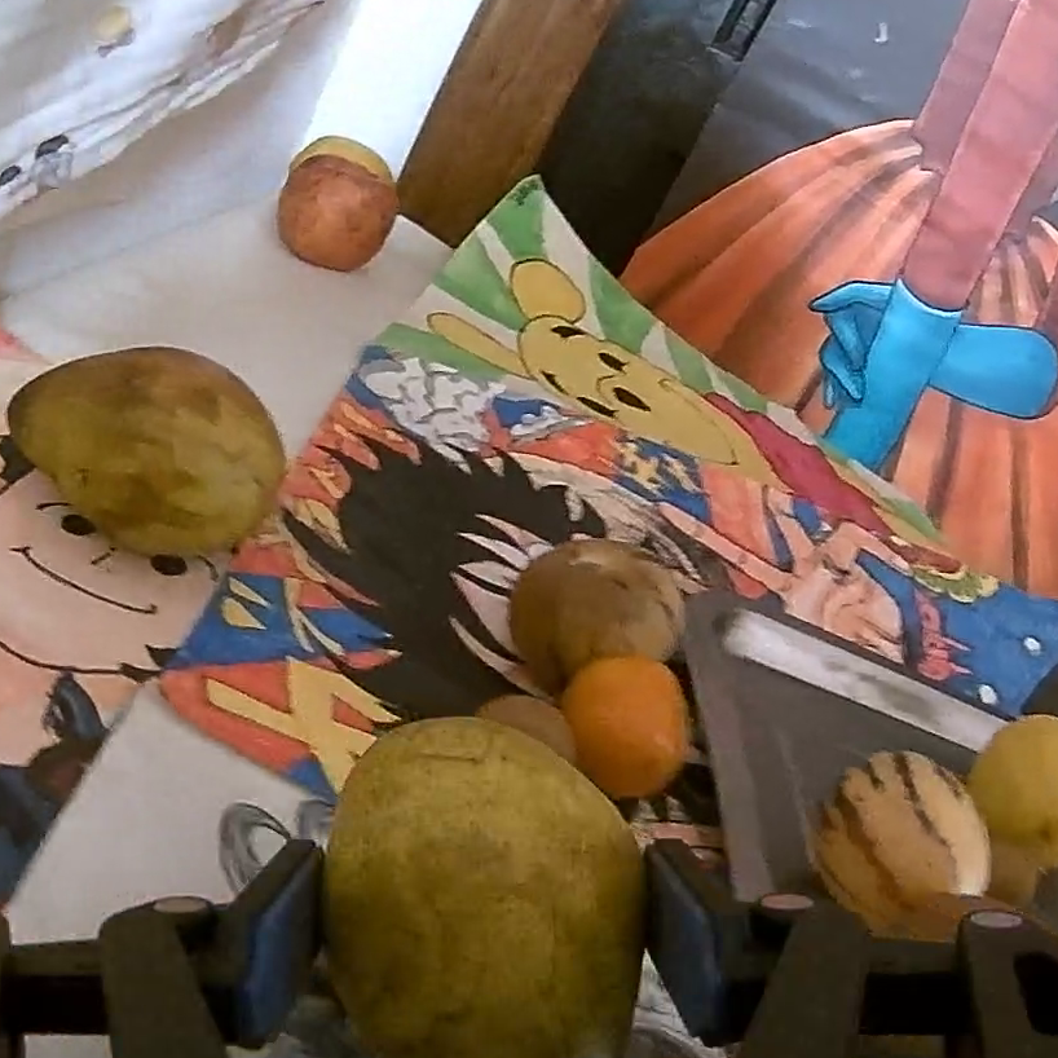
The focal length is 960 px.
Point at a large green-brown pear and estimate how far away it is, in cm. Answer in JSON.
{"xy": [485, 904], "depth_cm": 11.9}
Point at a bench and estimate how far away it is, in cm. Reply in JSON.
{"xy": [166, 277], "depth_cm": 38.4}
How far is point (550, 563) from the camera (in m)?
0.27
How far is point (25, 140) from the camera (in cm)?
23.8
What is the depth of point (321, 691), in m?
0.23
